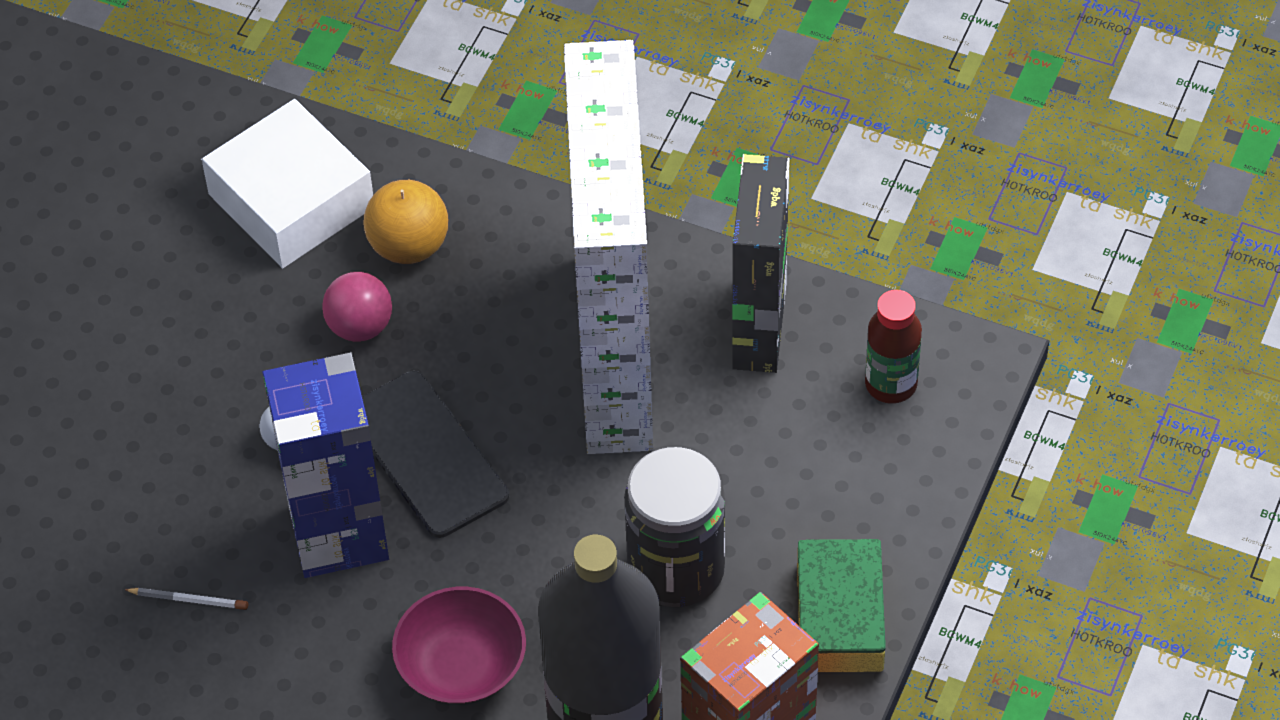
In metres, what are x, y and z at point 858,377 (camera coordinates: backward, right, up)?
(-2.884, 0.183, -0.015)

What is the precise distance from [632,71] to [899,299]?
11.54 inches

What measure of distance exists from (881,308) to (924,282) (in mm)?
1046

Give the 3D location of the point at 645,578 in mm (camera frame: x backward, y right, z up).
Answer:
(-2498, 4, -158)

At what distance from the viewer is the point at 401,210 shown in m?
2.912

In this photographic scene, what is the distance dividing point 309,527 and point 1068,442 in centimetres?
121.6

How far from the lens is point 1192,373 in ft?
12.300

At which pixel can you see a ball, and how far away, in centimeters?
(357, 306), 287.1 centimeters

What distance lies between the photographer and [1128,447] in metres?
3.696

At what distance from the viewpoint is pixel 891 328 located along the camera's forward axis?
279.2cm

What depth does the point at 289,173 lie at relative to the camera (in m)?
2.954

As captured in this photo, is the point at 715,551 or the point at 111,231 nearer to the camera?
the point at 715,551

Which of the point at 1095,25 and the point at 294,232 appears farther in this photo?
the point at 1095,25

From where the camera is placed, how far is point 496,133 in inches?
155.89

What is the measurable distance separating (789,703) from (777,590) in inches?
6.24

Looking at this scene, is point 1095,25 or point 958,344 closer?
point 958,344

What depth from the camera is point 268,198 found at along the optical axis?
9.644 ft

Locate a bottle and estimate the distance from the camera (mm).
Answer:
[893,349], 2805 mm

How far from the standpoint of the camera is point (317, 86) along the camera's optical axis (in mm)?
4005
